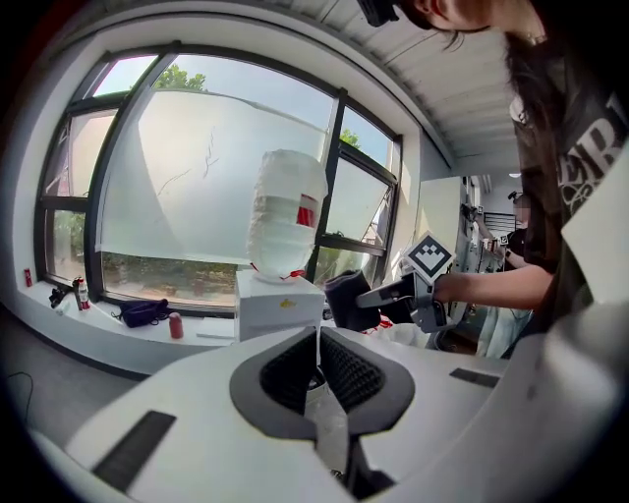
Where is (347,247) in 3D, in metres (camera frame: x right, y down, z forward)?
(0.275, -0.059, 1.342)

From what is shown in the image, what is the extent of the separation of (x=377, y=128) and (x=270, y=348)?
2.175m

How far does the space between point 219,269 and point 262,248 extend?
72.3 cm

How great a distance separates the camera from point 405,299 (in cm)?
22.7

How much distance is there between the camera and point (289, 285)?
1.767ft

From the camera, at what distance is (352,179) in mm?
1300

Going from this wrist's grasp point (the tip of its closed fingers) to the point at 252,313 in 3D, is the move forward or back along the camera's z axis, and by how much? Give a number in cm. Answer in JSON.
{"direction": "forward", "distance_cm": 29.6}

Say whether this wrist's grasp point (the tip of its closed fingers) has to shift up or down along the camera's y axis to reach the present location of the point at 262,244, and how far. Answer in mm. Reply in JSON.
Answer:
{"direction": "up", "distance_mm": 83}

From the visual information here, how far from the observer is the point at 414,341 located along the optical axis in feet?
3.789

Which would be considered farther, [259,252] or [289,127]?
[289,127]

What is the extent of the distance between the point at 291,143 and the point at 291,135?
3.26 inches

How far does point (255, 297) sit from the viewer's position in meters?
0.406

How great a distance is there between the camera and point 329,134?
1.080 metres

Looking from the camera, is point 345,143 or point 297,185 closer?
point 297,185

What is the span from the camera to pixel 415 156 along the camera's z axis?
1.345m

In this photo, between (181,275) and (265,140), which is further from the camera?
(265,140)

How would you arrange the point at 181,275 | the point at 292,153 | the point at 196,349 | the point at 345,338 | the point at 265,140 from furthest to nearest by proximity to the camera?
the point at 265,140, the point at 181,275, the point at 196,349, the point at 292,153, the point at 345,338

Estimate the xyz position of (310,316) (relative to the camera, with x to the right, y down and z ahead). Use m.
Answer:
(-0.027, 0.234, 0.523)

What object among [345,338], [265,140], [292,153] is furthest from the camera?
[265,140]

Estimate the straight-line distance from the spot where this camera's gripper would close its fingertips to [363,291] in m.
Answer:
0.180

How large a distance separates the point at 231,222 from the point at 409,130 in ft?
7.229

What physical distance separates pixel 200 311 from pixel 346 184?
1554 millimetres

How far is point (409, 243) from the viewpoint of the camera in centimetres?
139.3

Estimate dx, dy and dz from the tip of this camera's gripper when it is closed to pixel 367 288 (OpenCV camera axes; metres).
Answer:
(0.087, 0.014, 0.163)

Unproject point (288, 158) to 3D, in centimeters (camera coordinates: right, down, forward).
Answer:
(-9.8, -32.1, 44.8)

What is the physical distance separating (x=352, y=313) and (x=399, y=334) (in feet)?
3.966

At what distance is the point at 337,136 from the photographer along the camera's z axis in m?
1.083
